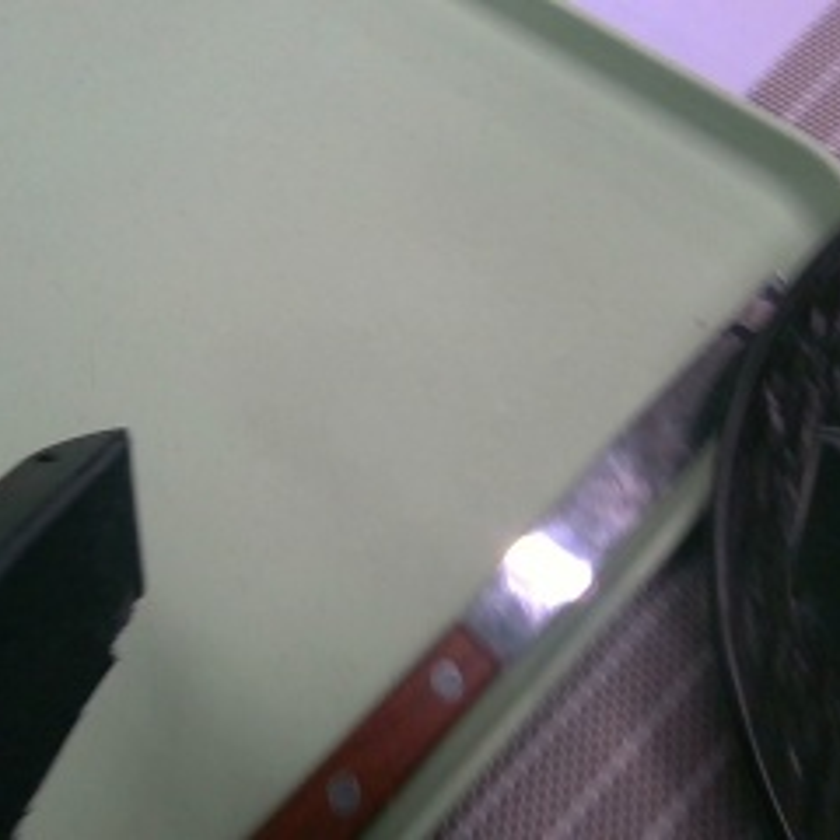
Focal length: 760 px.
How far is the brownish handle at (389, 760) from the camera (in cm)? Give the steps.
Physical size ≈ 1.3 cm
Edge pixels: (358, 729), (408, 778)
Apparent size = sqrt((408 - 358)^2 + (778 - 729)^2) = 70 px
Distance = focal length * physical size / apparent size = 760 * 1.3 / 70 = 14.1 cm
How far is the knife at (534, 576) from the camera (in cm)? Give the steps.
Physical size ≈ 1.6 cm
Edge pixels: (509, 552), (568, 607)
Apparent size = sqrt((568 - 509)^2 + (607 - 552)^2) = 81 px
Distance = focal length * physical size / apparent size = 760 * 1.6 / 81 = 15.0 cm
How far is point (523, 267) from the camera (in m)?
0.183
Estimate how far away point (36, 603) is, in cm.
7.2
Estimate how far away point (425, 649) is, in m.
0.155
